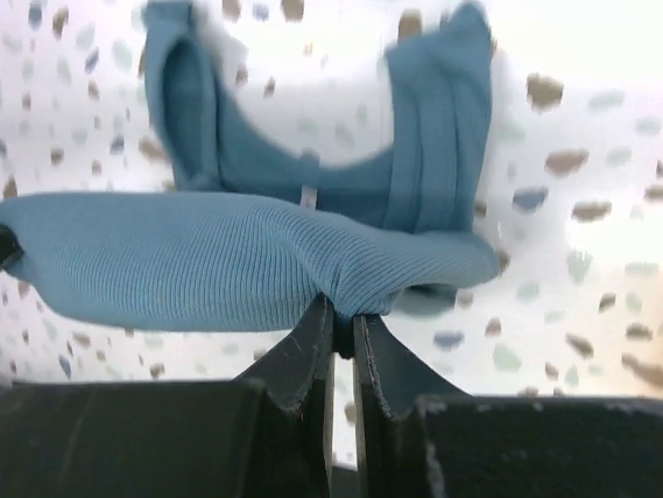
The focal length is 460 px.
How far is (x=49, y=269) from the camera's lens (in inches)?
7.07

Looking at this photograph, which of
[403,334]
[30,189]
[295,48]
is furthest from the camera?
[30,189]

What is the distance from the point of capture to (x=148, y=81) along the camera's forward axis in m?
0.281

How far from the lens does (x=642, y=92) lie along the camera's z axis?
21.8 centimetres

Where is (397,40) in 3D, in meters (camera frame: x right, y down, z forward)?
(0.037, -0.115, 0.250)

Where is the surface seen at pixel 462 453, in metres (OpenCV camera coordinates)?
(0.010, 0.015, 0.034)

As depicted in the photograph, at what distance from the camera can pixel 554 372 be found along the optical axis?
0.908 ft

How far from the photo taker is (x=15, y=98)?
1.170 feet

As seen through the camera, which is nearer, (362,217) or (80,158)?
(362,217)

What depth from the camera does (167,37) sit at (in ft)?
0.897

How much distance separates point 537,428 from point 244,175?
288 mm

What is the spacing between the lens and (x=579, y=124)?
23.2cm

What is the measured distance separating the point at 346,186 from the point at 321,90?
0.059m

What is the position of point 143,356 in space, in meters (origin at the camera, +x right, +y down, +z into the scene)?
(-0.160, 0.092, 0.396)

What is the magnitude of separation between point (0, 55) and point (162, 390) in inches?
16.59

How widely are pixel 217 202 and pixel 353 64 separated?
5.38 inches

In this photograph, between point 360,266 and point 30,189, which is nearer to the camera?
point 360,266

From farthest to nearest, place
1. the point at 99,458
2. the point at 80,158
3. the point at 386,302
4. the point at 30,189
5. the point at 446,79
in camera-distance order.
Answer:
1. the point at 30,189
2. the point at 80,158
3. the point at 446,79
4. the point at 386,302
5. the point at 99,458

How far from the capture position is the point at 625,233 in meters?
0.240

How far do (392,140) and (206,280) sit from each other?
0.156 metres

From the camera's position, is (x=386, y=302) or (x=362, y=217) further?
(x=362, y=217)

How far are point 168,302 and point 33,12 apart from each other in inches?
11.53

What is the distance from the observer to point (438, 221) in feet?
0.852
